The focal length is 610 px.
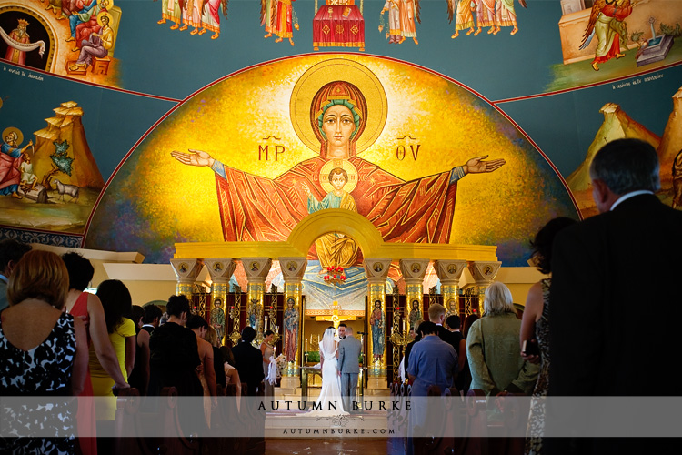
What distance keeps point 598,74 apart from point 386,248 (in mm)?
9191

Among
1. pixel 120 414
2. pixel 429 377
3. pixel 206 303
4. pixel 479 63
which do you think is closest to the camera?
pixel 120 414

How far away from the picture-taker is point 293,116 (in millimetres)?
20812

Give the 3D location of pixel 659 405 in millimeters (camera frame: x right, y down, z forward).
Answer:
(1051, 586, 2014)

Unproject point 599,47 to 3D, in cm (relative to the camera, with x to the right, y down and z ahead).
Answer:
(789, -548, 1862)

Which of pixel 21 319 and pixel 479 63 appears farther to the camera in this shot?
pixel 479 63

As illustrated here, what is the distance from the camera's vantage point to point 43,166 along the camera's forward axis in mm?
17703

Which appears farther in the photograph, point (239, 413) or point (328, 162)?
point (328, 162)

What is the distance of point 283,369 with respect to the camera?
14.7m

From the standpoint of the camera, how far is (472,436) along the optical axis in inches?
182

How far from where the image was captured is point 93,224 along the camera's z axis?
18.6m

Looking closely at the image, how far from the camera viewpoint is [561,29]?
19.2m

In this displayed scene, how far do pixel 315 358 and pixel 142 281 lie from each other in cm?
546

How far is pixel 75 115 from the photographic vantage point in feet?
59.8

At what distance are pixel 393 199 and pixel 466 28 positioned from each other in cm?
601

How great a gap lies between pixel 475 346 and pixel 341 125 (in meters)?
17.0

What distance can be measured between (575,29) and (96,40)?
1473 cm

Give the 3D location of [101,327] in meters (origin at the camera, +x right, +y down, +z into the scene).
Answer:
(-1.53, 0.64, 3.91)

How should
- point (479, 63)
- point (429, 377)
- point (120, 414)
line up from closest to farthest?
point (120, 414) → point (429, 377) → point (479, 63)

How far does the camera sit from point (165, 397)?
4375mm

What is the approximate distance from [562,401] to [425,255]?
1354cm

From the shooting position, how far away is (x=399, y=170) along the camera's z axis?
20734mm

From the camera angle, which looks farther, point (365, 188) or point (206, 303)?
point (365, 188)
